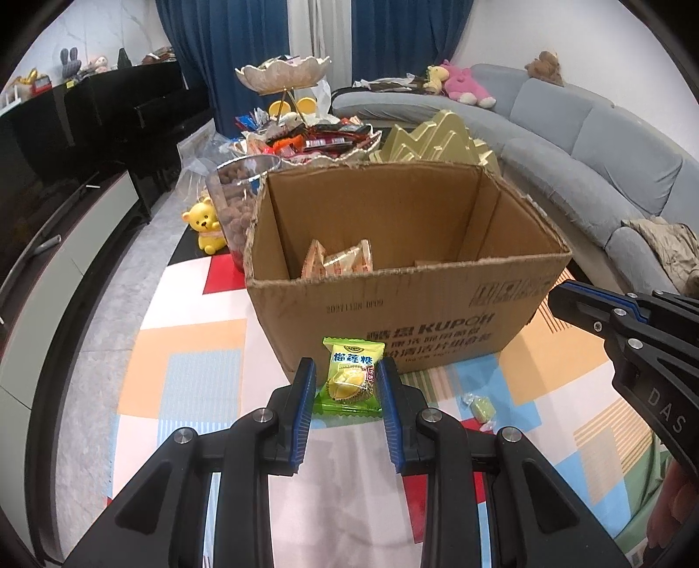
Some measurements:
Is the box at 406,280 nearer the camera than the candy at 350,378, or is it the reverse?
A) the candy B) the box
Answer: A)
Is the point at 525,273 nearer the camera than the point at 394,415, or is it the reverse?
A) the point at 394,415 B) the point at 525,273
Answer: A)
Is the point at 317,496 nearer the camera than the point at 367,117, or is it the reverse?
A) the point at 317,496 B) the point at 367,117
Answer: A)
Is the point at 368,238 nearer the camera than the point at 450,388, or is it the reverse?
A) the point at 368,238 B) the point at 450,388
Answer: B)
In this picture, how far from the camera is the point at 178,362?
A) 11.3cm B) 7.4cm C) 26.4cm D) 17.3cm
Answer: C)
